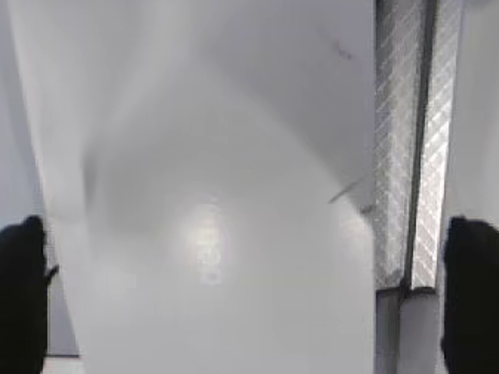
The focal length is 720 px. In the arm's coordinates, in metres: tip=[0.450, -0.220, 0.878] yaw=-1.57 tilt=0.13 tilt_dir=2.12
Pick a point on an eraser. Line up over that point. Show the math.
Eraser: at (209, 147)
Going straight down, the gripper lands at: (246, 224)
Offset right in the picture ~ -0.007 m
Offset up in the picture ~ 0.015 m
Picture right, in the arm's axes = (cos(yaw), sin(yaw)) = (cos(-1.57), sin(-1.57)) = (0.001, -1.000)
Picture up, in the arm's axes = (-sin(yaw), cos(yaw)) = (1.000, 0.001)
Move = offset right * picture right + offset up * picture up = -0.007 * (0.001, -1.000) + 0.015 * (1.000, 0.001) = (0.015, 0.007) m
New position = tip + move = (0.450, -0.220) + (0.015, 0.007) = (0.465, -0.213) m
Distance to move = sqrt(0.015**2 + 0.007**2) = 0.017 m
Lined up to begin with (within 0.02 m)? 0.017 < 0.02, so yes
